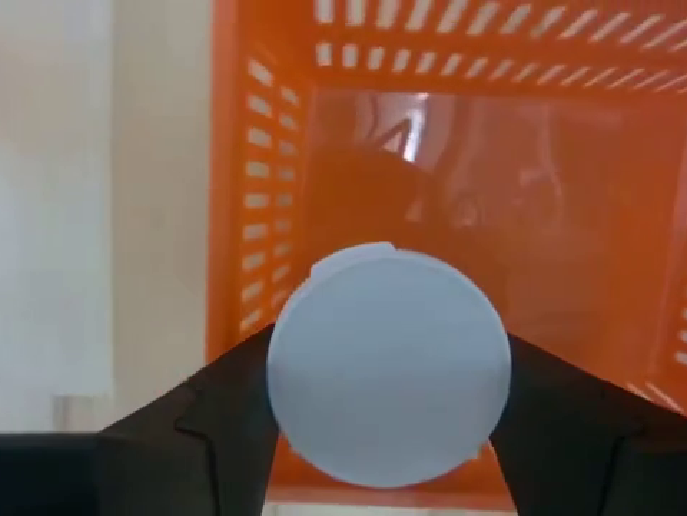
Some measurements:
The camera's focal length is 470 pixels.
In photo terms, if a rope tied to the orange basket at (538, 138) is pulled leftwards, does the orange basket at (538, 138) move away from the centre or toward the centre?
=> toward the centre
Between the orange basket at (538, 138) and the image centre, which has the larger pixel x-coordinate, the object or the centre?
=> the object
